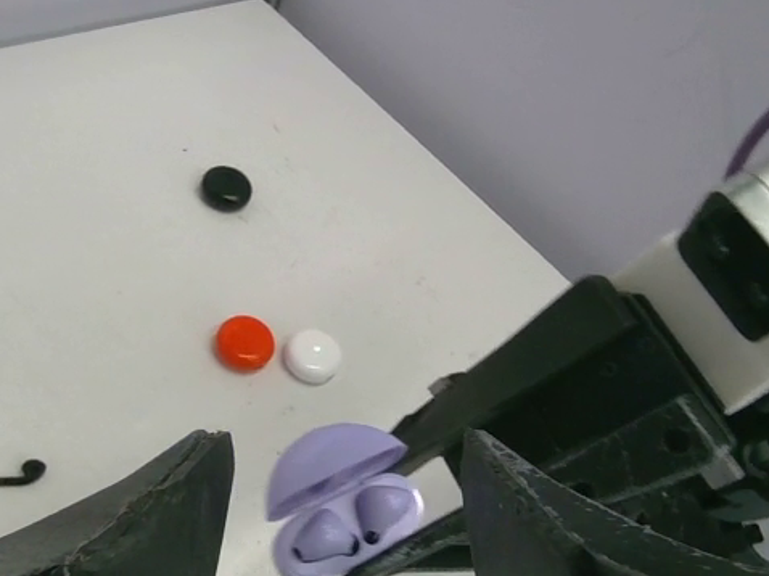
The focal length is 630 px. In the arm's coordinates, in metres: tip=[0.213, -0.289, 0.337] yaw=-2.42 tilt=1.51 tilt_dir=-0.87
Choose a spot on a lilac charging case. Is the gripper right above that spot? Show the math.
Lilac charging case: at (349, 509)
Going straight down, the gripper lands at: (291, 508)
Offset right in the image: about 0.018 m
Offset up in the image: about 0.003 m
Image right, in the arm's axes = (cos(yaw), sin(yaw)) = (cos(-2.42), sin(-2.42)) = (-0.751, -0.661)
Image up, in the arm's axes = (-sin(yaw), cos(yaw)) = (0.661, -0.751)
Move = offset right * image right + offset up * image up = 0.018 * (-0.751, -0.661) + 0.003 * (0.661, -0.751) = (-0.012, -0.014) m
Goal = tip + move = (0.213, -0.289) + (-0.012, -0.014) = (0.201, -0.303) m
Length of the move = sqrt((-0.012)^2 + (-0.014)^2) = 0.018 m
Lined up (within 0.02 m)? 0.018 < 0.02, so yes
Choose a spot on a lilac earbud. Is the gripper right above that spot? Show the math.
Lilac earbud: at (382, 506)
Going straight down, the gripper lands at: (291, 508)
Offset right in the image: about 0.028 m
Offset up in the image: about 0.005 m
Image right, in the arm's axes = (cos(yaw), sin(yaw)) = (cos(-2.42), sin(-2.42)) = (-0.751, -0.661)
Image up, in the arm's axes = (-sin(yaw), cos(yaw)) = (0.661, -0.751)
Move = offset right * image right + offset up * image up = 0.028 * (-0.751, -0.661) + 0.005 * (0.661, -0.751) = (-0.018, -0.022) m
Goal = tip + move = (0.213, -0.289) + (-0.018, -0.022) = (0.195, -0.311) m
Length of the move = sqrt((-0.018)^2 + (-0.022)^2) = 0.028 m
Lined up (within 0.02 m)? 0.028 >= 0.02, so no
